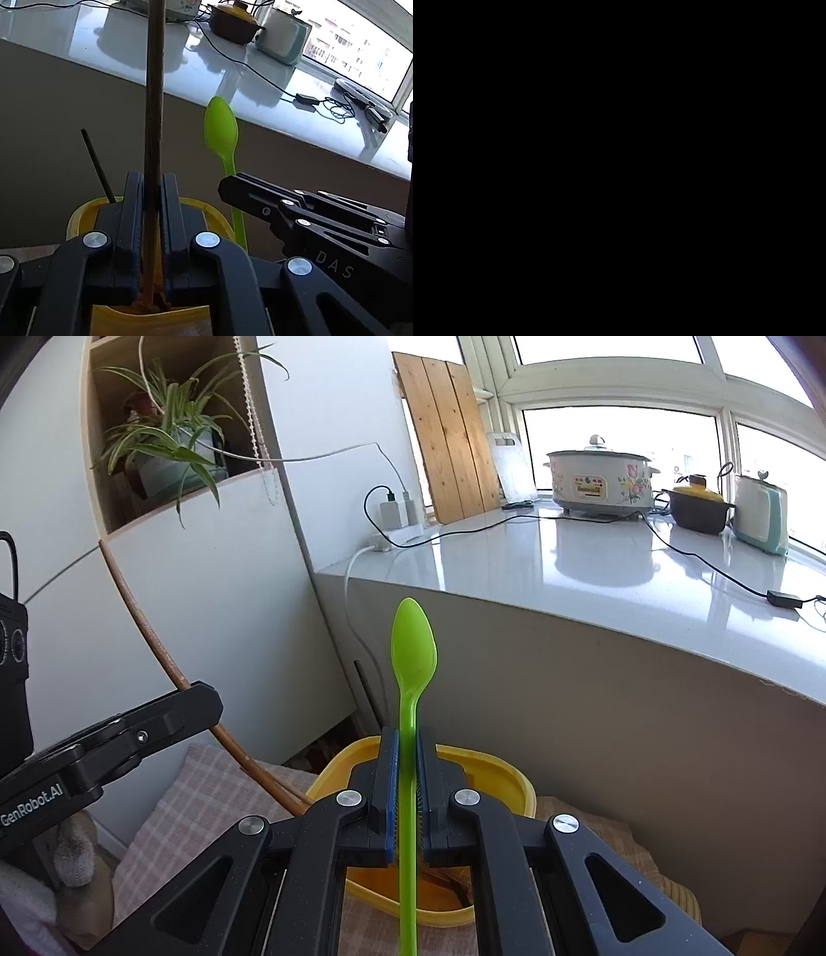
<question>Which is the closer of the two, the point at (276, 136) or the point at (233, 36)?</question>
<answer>point at (276, 136)</answer>
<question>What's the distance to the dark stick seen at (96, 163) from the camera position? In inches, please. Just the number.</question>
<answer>8.8</answer>
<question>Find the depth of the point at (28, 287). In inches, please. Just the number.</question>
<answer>2.5</answer>
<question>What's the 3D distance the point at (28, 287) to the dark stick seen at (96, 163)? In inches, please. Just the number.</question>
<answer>6.7</answer>
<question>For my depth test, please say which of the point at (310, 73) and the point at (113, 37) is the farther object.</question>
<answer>point at (310, 73)</answer>
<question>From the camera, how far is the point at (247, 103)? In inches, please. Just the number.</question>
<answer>17.1</answer>
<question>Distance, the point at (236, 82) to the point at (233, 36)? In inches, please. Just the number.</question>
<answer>16.5</answer>
